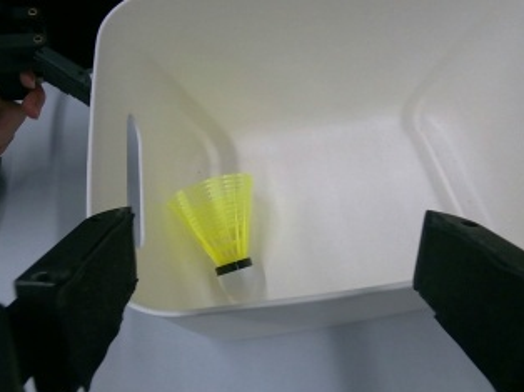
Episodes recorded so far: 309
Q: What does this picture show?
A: A yellow shuttlecock lies in a white plastic bin, with dark gripper fingers on either side of the view.
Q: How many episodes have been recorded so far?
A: 309 episodes
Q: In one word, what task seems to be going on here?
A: Picking
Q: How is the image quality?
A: The image is a little soft and dimly lit, but the main things are easy to make out.
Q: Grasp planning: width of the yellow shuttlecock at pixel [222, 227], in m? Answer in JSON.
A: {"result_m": 0.045}
